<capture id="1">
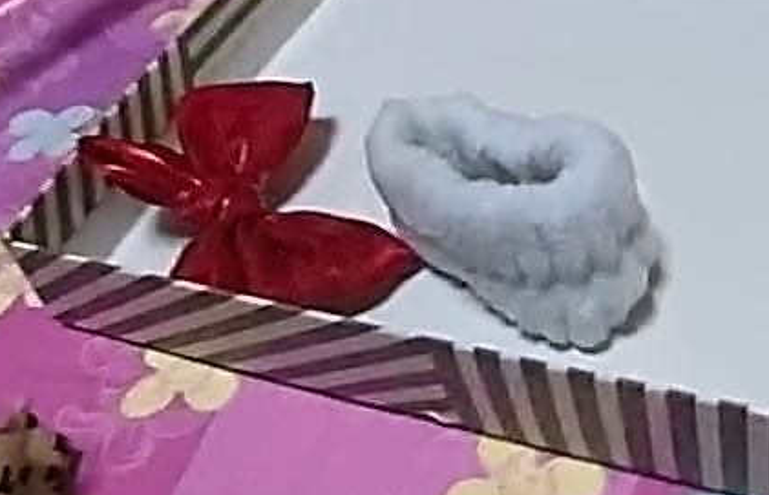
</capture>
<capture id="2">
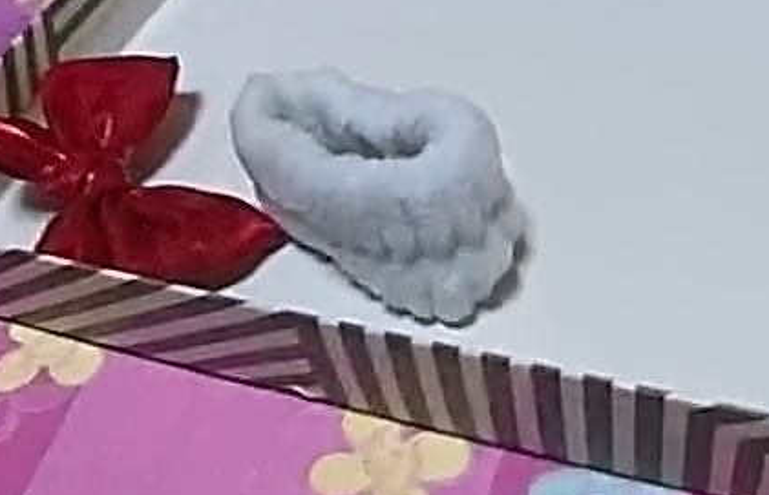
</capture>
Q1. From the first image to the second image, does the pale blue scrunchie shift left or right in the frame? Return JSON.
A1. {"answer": "left"}

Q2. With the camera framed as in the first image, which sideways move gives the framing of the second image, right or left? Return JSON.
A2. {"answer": "right"}

